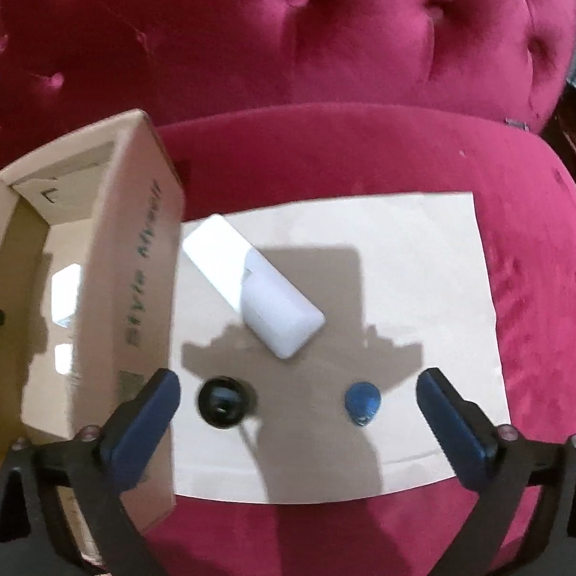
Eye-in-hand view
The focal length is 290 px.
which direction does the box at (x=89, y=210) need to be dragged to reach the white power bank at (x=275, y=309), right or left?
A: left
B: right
B: right
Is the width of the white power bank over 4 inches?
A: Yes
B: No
B: No
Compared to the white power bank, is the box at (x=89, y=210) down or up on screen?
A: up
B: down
A: up
